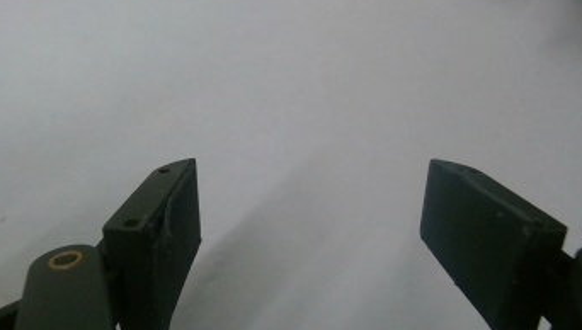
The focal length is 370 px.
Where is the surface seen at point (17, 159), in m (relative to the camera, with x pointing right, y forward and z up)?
(-0.103, 0.133, 0.002)

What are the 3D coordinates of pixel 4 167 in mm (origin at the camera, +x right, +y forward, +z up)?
(-107, 131, -1)

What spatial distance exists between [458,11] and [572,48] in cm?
7.8

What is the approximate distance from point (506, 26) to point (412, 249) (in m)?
0.182

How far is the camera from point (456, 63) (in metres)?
0.217

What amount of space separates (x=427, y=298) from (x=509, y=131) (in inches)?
4.25

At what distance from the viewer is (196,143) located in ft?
0.502

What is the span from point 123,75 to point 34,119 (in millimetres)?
40

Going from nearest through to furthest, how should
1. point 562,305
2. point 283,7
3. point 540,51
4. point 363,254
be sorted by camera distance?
point 562,305 < point 363,254 < point 283,7 < point 540,51

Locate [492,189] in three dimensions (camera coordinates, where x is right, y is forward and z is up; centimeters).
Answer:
(4.3, 8.1, -0.5)

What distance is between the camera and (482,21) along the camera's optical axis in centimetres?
24.5

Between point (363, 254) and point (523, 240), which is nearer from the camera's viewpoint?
point (523, 240)

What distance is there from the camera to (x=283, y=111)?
0.563 ft

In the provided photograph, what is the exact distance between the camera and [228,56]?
0.595 feet

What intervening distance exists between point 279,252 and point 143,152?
0.222 ft

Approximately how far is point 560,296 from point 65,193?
0.482ft

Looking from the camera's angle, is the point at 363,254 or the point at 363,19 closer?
the point at 363,254

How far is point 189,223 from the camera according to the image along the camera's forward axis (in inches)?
3.50

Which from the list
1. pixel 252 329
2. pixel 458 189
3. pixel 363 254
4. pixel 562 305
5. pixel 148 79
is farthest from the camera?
pixel 148 79

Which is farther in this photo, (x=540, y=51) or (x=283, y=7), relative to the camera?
(x=540, y=51)

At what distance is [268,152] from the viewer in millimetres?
158

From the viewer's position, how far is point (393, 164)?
0.170 meters

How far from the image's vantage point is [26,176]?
13.1 cm
